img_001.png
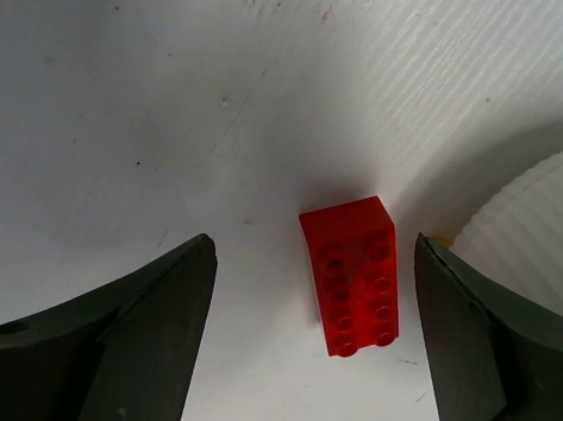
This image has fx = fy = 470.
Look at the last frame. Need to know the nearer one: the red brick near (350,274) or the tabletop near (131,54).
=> the tabletop
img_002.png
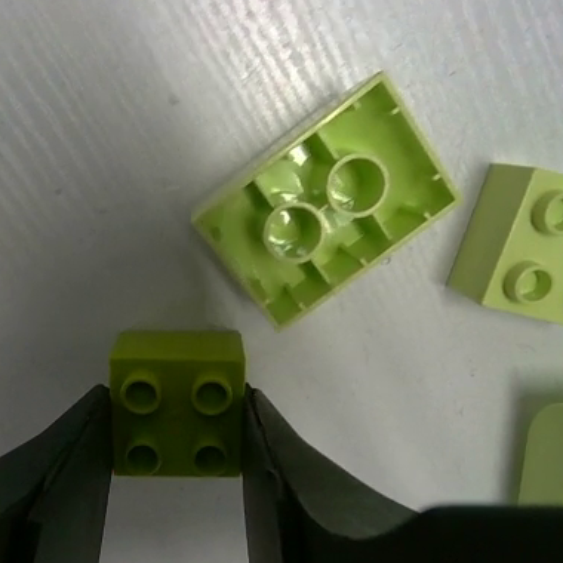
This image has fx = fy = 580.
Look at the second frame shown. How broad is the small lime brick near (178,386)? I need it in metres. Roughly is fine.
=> 0.03 metres
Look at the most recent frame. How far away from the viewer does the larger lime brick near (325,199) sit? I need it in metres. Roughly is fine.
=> 0.12 metres
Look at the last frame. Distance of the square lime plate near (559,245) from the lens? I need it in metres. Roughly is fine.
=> 0.13 metres
